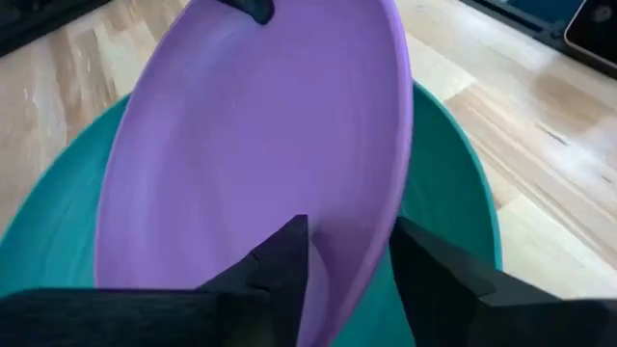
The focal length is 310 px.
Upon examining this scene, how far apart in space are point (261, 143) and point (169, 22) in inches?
10.93

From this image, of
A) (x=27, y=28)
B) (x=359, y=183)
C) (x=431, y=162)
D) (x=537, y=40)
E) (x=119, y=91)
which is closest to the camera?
(x=359, y=183)

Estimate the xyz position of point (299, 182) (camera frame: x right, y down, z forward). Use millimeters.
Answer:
(-5, 2, 130)

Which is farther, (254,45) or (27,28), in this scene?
(27,28)

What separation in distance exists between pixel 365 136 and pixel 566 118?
0.155 metres

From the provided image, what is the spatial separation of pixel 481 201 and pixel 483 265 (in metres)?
0.078

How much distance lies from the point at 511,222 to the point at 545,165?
0.041 meters

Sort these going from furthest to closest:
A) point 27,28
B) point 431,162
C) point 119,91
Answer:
1. point 27,28
2. point 119,91
3. point 431,162

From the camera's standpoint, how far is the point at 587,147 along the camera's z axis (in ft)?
0.564

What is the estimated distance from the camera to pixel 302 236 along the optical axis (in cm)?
8.9

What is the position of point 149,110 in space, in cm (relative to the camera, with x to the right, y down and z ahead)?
(-10.2, -4.2, 19.7)

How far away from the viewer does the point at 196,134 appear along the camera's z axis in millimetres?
184

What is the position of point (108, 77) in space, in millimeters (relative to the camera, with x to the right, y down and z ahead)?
(-205, -100, 312)

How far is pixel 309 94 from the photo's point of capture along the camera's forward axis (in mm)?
134

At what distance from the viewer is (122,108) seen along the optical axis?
21.2 cm

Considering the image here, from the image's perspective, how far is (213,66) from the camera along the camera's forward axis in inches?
7.31

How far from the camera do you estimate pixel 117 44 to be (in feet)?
1.123

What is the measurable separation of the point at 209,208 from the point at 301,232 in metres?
0.090

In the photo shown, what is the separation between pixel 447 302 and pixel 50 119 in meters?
0.372

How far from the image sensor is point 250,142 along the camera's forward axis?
157 mm

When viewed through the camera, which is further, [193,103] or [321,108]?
[193,103]

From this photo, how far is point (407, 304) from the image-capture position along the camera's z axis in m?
0.087

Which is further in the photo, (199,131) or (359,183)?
(199,131)
